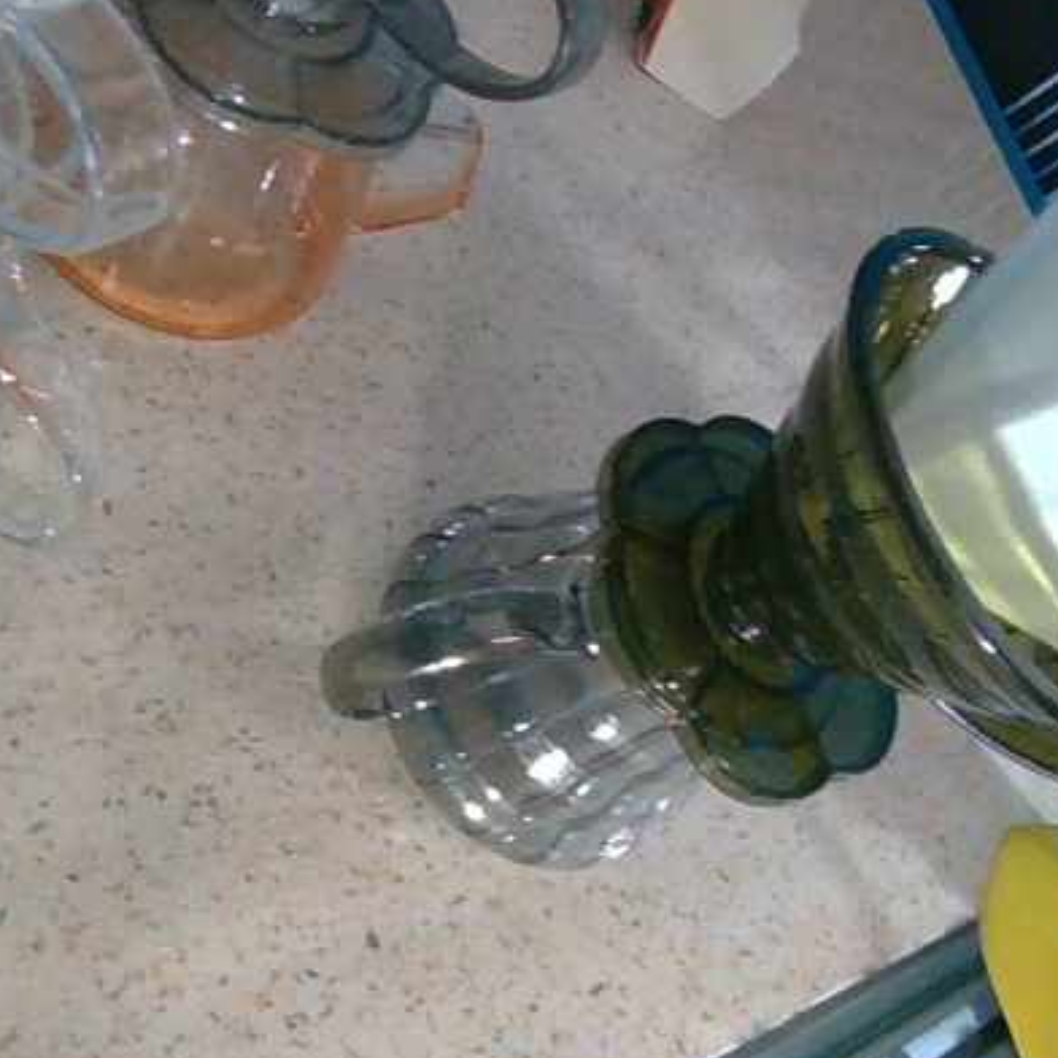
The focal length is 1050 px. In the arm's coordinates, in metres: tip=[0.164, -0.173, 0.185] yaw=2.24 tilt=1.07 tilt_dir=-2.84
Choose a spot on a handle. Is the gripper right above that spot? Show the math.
Handle: at (422, 22)
Going straight down, the gripper lands at: (15, 968)
Offset right in the image ~ 0.024 m
Offset up in the image ~ 0.188 m
Image right, in the arm's axes = (cos(yaw), sin(yaw)) = (cos(2.24), sin(2.24)) = (-0.620, 0.784)
Image up, in the arm's axes = (-sin(yaw), cos(yaw)) = (-0.784, -0.620)
Move = offset right * image right + offset up * image up = 0.024 * (-0.620, 0.784) + 0.188 * (-0.784, -0.620) = (-0.162, -0.098) m
New position = tip + move = (0.164, -0.173) + (-0.162, -0.098) = (0.002, -0.271) m
Distance to move = sqrt((-0.162)**2 + (-0.098)**2) = 0.189 m
Lined up (within 0.02 m)? 0.189 >= 0.02, so no
